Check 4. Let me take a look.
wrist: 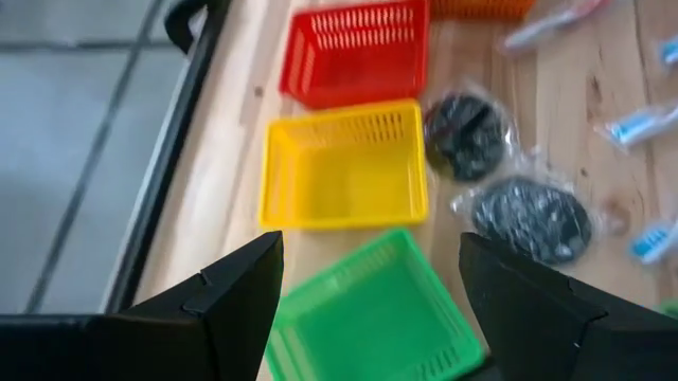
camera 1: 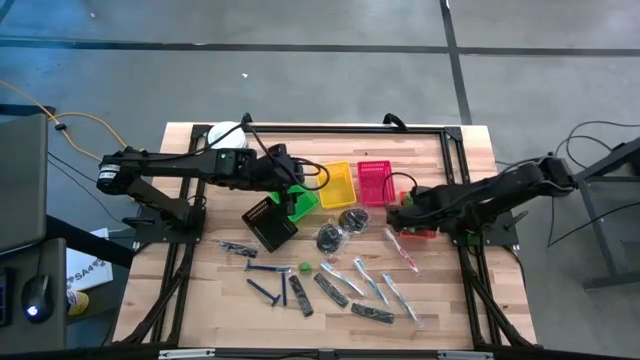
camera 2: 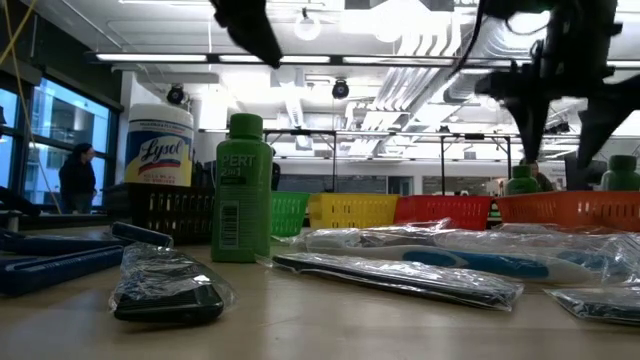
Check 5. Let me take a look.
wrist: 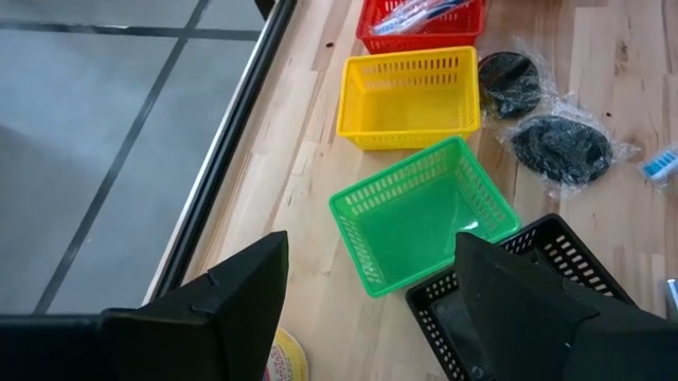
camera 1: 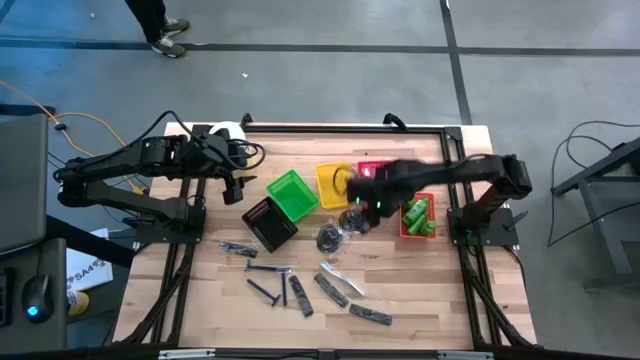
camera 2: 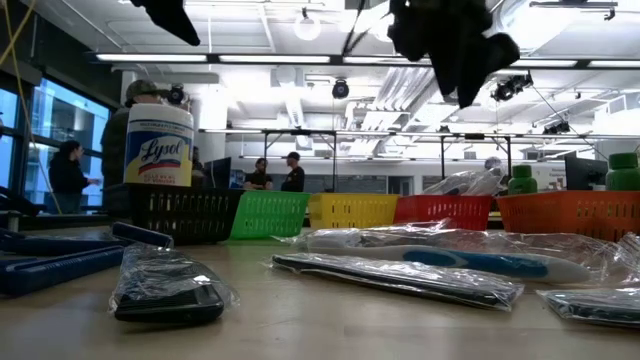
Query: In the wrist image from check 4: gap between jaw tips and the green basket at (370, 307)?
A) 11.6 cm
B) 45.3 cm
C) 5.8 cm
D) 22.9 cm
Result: D
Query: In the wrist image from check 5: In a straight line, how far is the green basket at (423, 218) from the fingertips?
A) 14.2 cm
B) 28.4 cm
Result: B
